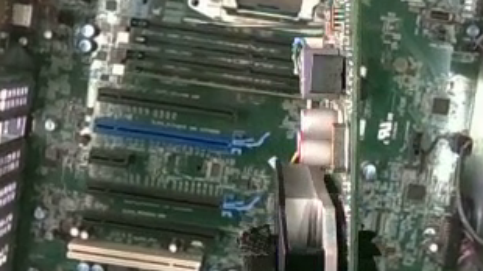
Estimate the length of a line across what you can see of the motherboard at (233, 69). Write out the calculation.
Physical size ≈ 29.3 cm
Edges: (25, 44), (470, 98)
Size in the image = √((470 - 25)² + (98 - 44)²) = 448 px
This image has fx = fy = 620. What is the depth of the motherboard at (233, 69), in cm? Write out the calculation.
Distance from the camera = focal length · physical size / size in the image = 620 · 29.3 / 448 = 40.5 cm
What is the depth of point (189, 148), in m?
0.402
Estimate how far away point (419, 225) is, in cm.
40.7
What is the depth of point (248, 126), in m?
0.401
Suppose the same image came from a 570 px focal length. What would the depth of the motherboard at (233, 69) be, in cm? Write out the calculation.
Distance from the camera = focal length · physical size / size in the image = 570 · 29.3 / 448 = 37.3 cm
